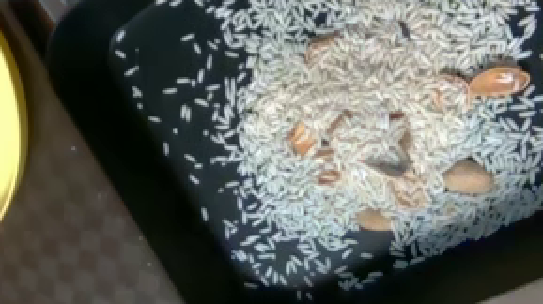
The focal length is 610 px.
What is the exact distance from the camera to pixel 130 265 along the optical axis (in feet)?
1.048

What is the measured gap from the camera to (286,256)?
0.975ft

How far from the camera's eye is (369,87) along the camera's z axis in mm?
268

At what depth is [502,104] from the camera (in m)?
0.259

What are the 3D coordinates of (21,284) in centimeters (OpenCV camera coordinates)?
(-14.7, 7.8, 34.1)

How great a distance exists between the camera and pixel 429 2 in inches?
10.10

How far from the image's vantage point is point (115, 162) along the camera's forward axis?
0.930ft

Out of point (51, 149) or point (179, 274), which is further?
point (51, 149)

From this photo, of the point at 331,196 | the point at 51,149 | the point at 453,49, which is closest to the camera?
the point at 453,49

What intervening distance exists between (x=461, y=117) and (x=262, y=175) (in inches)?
3.52

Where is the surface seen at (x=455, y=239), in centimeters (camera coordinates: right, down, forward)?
(7.7, 3.7, 27.6)

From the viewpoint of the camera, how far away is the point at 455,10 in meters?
0.255

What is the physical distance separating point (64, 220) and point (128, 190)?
65 mm

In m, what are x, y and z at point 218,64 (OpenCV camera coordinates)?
(-0.025, -0.041, 0.284)

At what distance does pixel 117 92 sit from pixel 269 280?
12.0cm

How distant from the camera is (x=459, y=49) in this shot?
0.257 meters

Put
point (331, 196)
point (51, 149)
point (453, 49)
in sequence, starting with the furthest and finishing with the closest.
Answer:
1. point (51, 149)
2. point (331, 196)
3. point (453, 49)

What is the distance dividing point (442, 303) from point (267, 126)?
0.345ft

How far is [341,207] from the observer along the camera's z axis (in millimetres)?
284

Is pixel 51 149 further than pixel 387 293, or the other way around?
pixel 51 149

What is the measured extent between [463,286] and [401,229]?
0.033m

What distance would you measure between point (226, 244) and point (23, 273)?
12.9 cm
